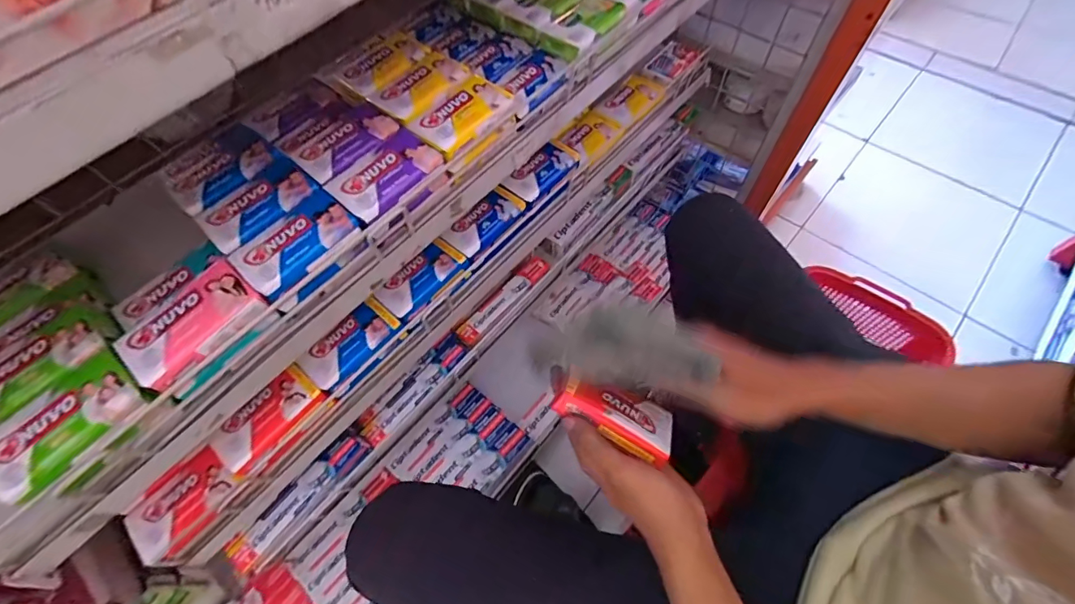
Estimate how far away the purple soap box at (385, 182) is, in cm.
36.4
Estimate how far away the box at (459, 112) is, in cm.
38.6
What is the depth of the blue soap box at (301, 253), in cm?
33.8
